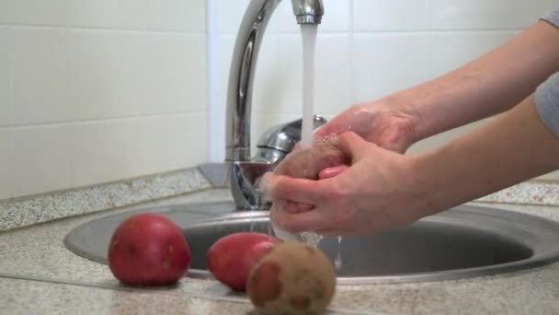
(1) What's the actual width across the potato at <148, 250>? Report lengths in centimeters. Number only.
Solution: 7.2
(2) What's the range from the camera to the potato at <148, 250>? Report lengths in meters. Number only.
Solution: 1.151
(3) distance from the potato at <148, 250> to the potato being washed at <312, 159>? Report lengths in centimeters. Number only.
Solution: 19.9
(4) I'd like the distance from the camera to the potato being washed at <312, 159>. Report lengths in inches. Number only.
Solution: 49.6
